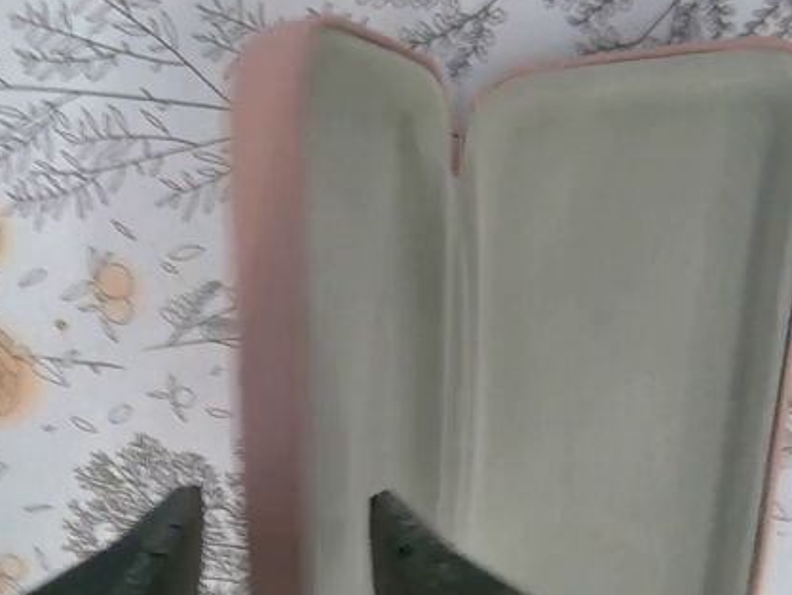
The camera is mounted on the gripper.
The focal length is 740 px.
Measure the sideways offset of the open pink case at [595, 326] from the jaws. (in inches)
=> Compared with the fingertips, the open pink case at [595, 326] sits off to the side by 3 inches to the right.
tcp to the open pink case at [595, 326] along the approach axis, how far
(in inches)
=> Measured along the approach axis, the fingertips are short of the open pink case at [595, 326] by 2 inches.
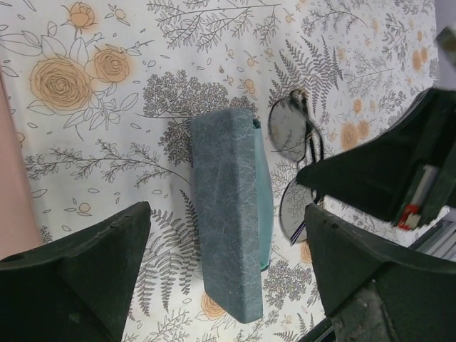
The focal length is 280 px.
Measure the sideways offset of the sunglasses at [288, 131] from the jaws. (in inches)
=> Compared with the fingertips, the sunglasses at [288, 131] sits off to the side by 3 inches to the right.
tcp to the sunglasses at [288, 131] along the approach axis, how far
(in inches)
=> Measured along the approach axis, the fingertips are short of the sunglasses at [288, 131] by 7 inches.
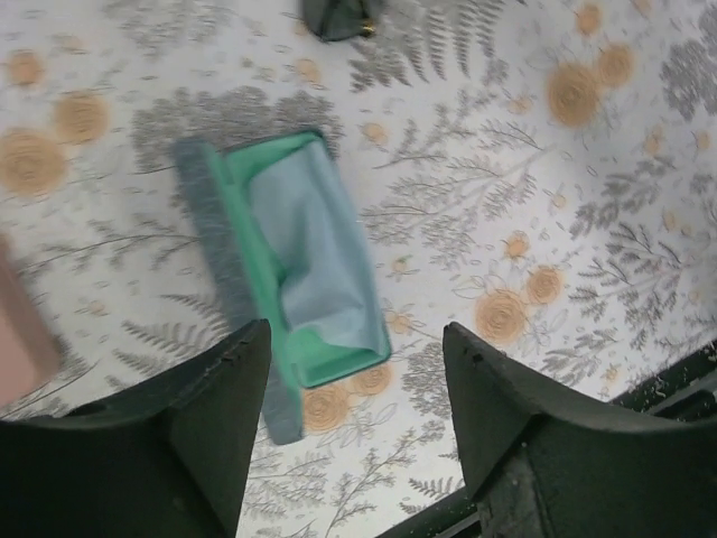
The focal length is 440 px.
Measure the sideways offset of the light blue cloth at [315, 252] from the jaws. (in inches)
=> Compared with the fingertips, the light blue cloth at [315, 252] sits off to the side by 1 inch to the left.
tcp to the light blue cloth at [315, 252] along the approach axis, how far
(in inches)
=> Measured along the approach axis, the fingertips are short of the light blue cloth at [315, 252] by 5 inches.
